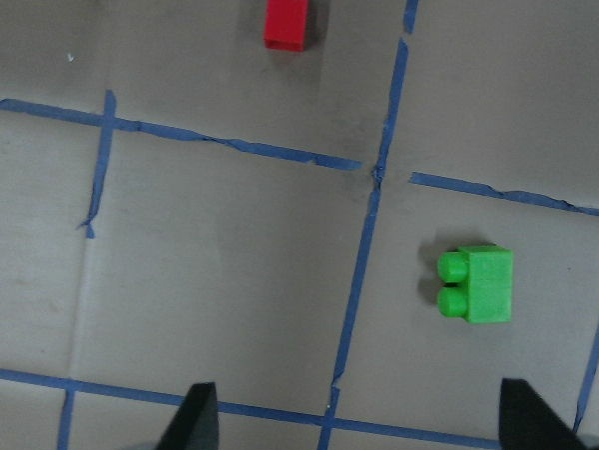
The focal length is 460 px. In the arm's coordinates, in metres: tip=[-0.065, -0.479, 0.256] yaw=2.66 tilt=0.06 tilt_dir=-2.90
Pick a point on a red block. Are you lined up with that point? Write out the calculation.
Red block: pixel (285, 26)
Going straight down, the gripper lands at: (322, 268)
Gap right in the image ≈ -0.027 m
Gap up in the image ≈ 0.198 m
Image right, in the arm's axes = (cos(yaw), sin(yaw)) = (cos(2.66), sin(2.66)) = (-0.886, 0.463)
Image up, in the arm's axes = (-sin(yaw), cos(yaw)) = (-0.463, -0.886)
Move = gap right * image right + gap up * image up = -0.027 * (-0.886, 0.463) + 0.198 * (-0.463, -0.886) = (-0.068, -0.188) m
Target = tip + move = (-0.065, -0.479) + (-0.068, -0.188) = (-0.133, -0.667) m
Distance to move = sqrt((-0.068)^2 + (-0.188)^2) = 0.200 m
Lined up (within 0.02 m)? 0.200 >= 0.02, so no
